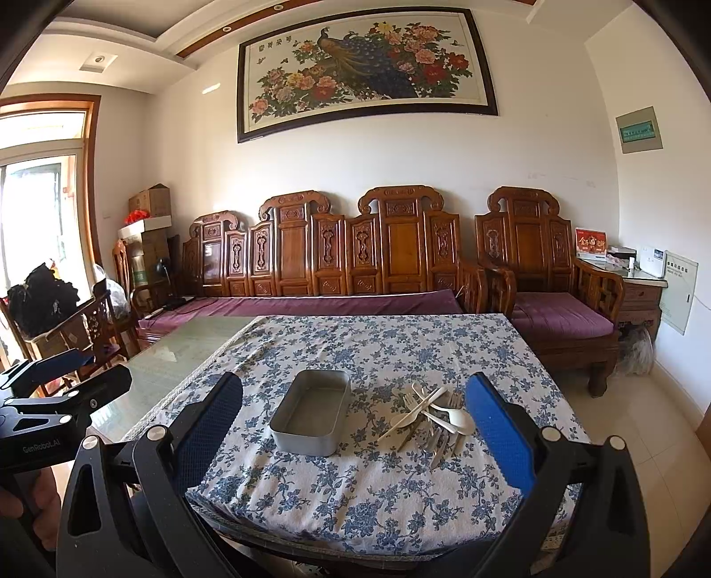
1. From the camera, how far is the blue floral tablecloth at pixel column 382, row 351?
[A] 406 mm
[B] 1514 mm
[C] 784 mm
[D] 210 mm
[C]
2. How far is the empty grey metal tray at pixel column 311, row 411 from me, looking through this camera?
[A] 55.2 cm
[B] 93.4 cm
[A]
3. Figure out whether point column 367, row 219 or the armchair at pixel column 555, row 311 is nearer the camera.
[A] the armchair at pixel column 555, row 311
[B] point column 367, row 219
[A]
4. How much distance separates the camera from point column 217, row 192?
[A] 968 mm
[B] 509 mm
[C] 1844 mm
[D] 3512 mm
[C]
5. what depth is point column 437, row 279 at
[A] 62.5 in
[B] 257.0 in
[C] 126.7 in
[A]
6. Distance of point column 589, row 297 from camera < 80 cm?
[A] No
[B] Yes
[A]
